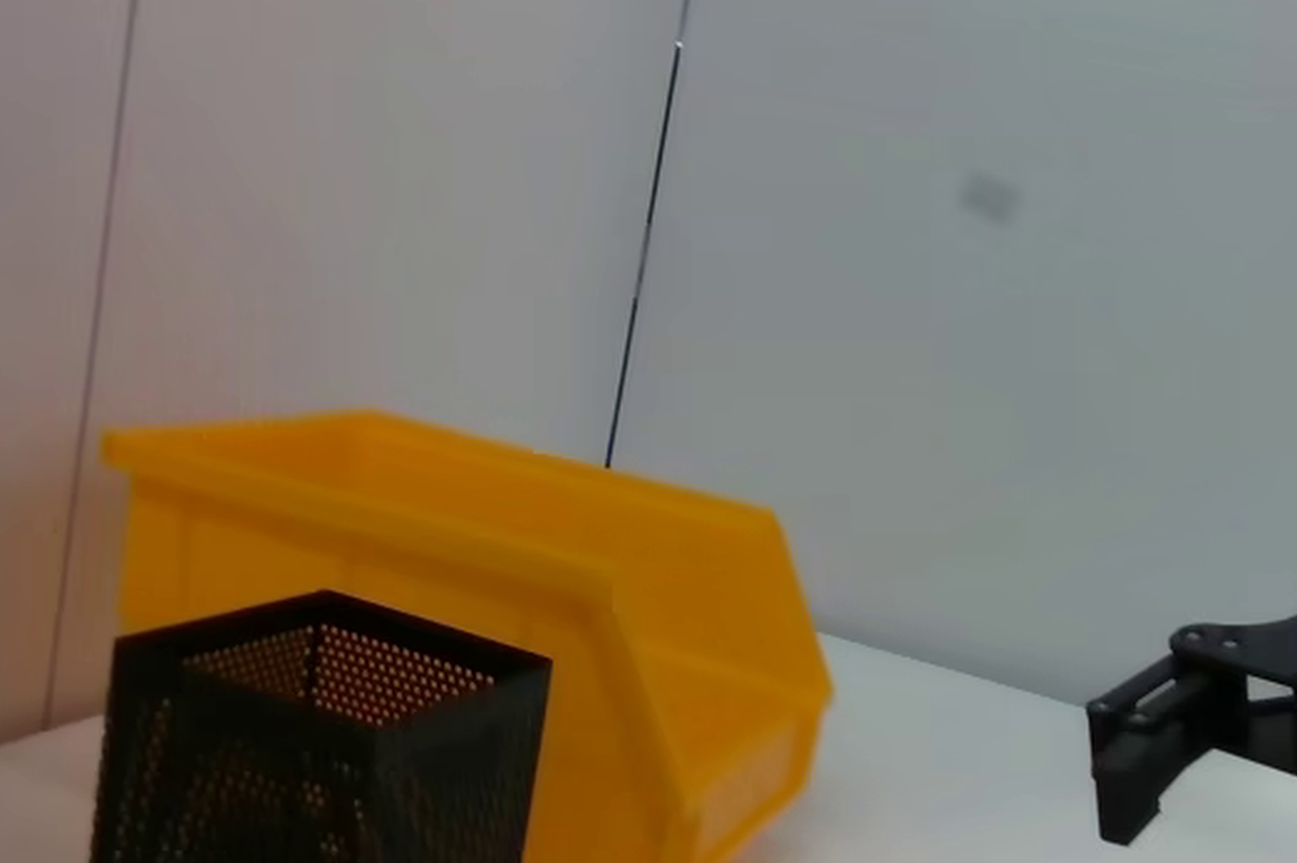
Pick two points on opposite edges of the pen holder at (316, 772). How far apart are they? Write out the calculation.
True size ≈ 9.4 cm
Opposite edges: (101, 789), (522, 836)
Size in pixels = √((522 − 101)² + (836 − 789)²) = 424 px
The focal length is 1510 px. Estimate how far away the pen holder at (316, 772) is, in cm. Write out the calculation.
Depth = focal length × true size ÷ size in pixels = 1510 × 9.4 ÷ 424 = 33.5 cm
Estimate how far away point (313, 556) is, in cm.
46.2
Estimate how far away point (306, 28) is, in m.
0.600
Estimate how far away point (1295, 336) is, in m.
0.787
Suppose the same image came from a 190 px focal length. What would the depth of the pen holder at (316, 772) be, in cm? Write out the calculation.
Depth = focal length × true size ÷ size in pixels = 190 × 9.4 ÷ 424 = 4.2 cm
